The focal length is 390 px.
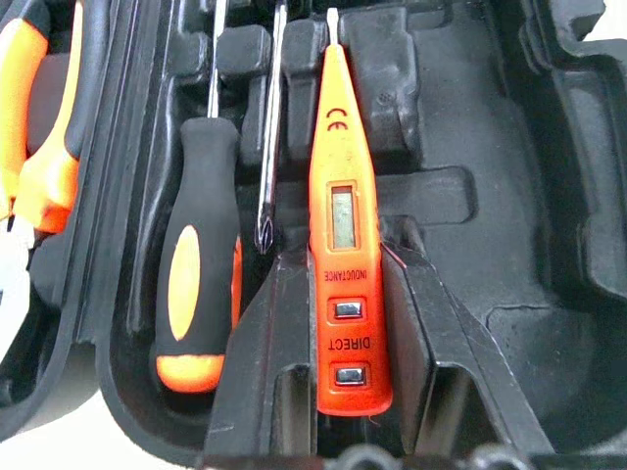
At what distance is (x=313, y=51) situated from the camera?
0.119 m

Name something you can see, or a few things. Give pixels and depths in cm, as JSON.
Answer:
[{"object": "orange tester screwdriver", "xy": [345, 224], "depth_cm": 8.9}, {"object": "black-orange screwdriver", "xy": [197, 295], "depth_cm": 10.3}]

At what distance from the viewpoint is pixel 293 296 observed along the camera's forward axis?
0.239ft

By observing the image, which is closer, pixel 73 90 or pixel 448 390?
pixel 448 390

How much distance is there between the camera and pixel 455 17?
134mm

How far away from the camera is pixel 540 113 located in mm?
112

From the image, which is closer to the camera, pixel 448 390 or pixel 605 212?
pixel 448 390

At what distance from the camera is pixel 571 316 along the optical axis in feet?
0.335

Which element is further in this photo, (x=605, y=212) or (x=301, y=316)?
(x=605, y=212)

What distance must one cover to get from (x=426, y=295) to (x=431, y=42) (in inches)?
4.03

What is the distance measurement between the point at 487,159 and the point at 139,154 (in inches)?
4.17

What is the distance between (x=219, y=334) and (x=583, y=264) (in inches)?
3.67

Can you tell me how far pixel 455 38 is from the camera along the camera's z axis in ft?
0.434

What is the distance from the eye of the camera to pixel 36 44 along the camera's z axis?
0.148 meters

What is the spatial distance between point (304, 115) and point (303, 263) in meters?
0.055

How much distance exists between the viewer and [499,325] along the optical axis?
0.105 meters

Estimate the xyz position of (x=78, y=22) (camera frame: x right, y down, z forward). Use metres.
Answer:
(-0.083, -0.076, 0.136)

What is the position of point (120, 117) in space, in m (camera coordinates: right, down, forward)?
(-0.061, -0.037, 0.121)
